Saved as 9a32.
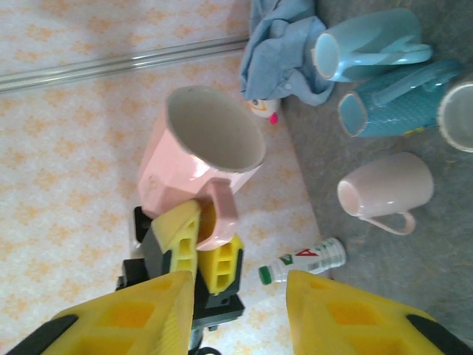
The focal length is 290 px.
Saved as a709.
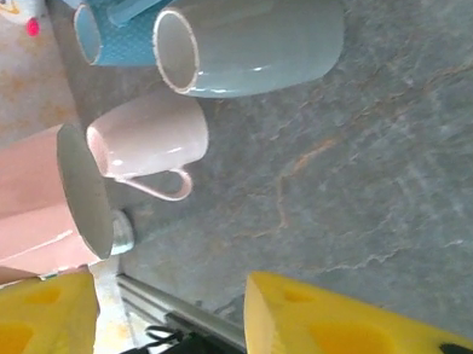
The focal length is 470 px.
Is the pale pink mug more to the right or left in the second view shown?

left

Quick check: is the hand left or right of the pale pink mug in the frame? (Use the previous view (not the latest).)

left

